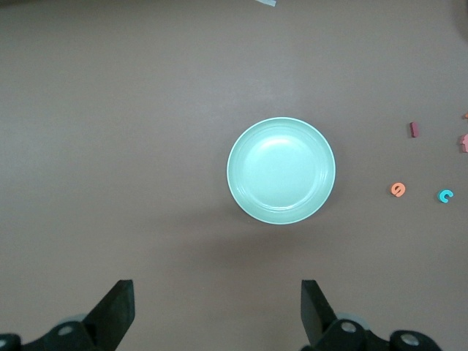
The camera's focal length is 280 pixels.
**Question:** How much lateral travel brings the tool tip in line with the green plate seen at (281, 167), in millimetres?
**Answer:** right: 96

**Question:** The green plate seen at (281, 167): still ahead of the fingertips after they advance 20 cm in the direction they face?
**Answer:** Yep

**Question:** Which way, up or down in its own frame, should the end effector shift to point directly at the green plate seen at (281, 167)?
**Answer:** up

